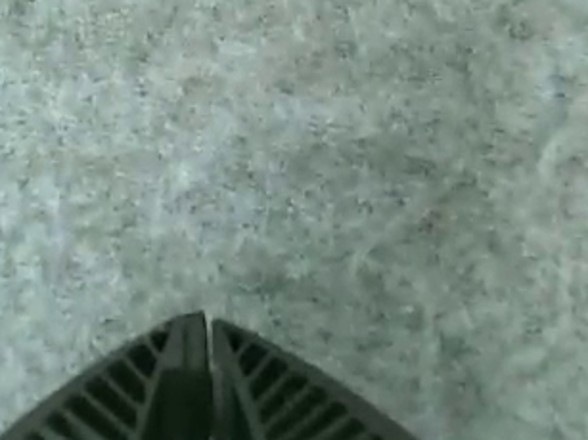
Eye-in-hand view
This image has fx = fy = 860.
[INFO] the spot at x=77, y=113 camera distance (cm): 16
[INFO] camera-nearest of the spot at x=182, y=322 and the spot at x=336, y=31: spot at x=182, y=322
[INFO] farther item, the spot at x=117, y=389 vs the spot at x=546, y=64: spot at x=546, y=64
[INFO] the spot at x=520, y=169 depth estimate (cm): 17
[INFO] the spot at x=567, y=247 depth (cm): 17
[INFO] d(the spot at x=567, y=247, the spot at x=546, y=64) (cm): 4
